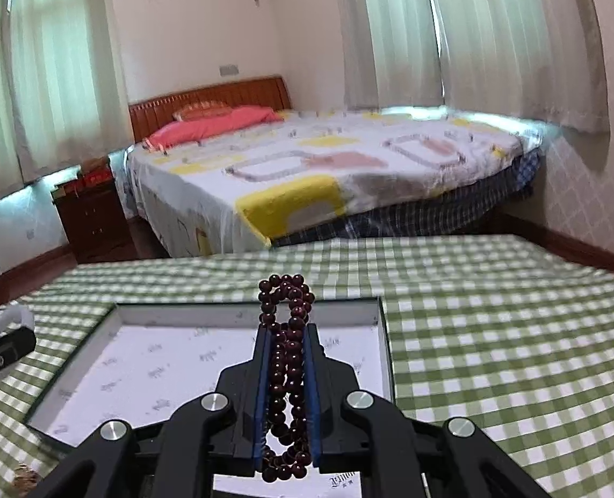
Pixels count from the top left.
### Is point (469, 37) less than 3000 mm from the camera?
Yes.

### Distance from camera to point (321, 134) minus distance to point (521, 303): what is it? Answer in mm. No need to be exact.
926 mm behind.

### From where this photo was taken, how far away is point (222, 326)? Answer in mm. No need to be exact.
I'd say 362 mm.

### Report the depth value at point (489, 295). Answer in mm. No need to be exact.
I'd say 350 mm.

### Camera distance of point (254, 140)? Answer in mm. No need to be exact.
Around 1389 mm.

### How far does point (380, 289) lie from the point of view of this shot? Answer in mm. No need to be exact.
Roughly 385 mm.

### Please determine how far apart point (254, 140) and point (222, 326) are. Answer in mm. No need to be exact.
Around 1181 mm, point to point.

